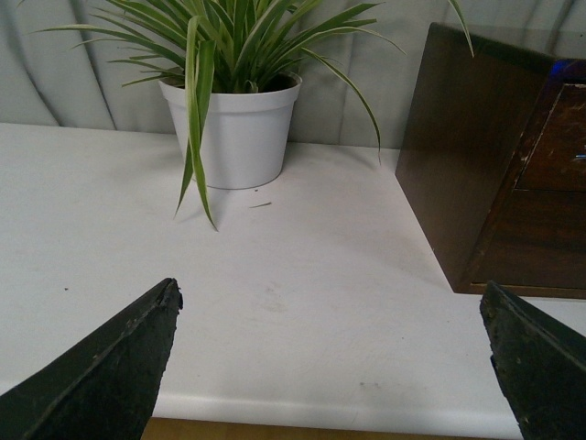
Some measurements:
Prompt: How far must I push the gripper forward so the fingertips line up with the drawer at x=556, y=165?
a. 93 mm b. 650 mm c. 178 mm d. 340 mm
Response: c

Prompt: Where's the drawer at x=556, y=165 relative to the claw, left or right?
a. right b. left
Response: a

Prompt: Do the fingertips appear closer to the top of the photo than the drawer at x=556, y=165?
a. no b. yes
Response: a

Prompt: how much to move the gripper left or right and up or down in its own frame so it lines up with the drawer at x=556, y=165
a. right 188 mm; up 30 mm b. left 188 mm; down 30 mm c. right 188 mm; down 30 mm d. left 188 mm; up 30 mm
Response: c

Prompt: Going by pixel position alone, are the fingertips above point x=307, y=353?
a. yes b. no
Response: a

